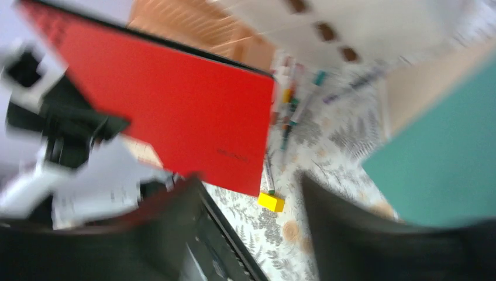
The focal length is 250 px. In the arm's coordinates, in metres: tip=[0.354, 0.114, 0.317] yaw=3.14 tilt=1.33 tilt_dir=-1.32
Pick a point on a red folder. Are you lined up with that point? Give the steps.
Red folder: at (192, 98)
Going straight down, the gripper lands at: (409, 208)
Offset right in the picture ~ -0.076 m
Offset up in the picture ~ 0.084 m
Picture right, in the arm's axes = (cos(yaw), sin(yaw)) = (cos(3.14), sin(3.14)) = (-1.000, 0.002)
Picture up, in the arm's axes = (-sin(yaw), cos(yaw)) = (-0.002, -1.000)
Move = offset right * picture right + offset up * picture up = -0.076 * (-1.000, 0.002) + 0.084 * (-0.002, -1.000) = (0.076, -0.084) m
Target = tip + move = (0.354, 0.114) + (0.076, -0.084) = (0.430, 0.030) m
Length of the move = sqrt(0.076**2 + (-0.084)**2) = 0.113 m
Lined up (within 0.02 m)? 0.113 >= 0.02, so no
